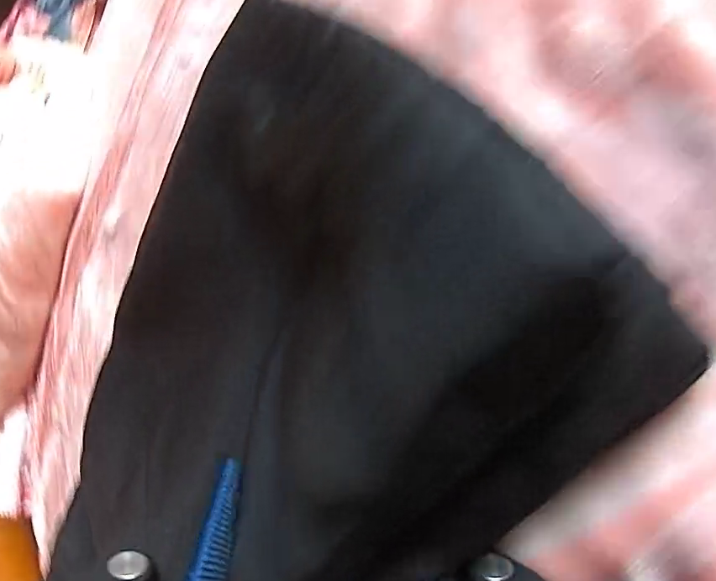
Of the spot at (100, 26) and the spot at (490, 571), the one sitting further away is the spot at (100, 26).
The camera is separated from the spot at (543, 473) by 3.4 inches.
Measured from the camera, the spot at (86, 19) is 44.6 inches away.
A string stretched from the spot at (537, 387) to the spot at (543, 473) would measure 0.6 inches.
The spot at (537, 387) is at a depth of 3.3 inches.
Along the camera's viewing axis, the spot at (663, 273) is 3.4 inches out.
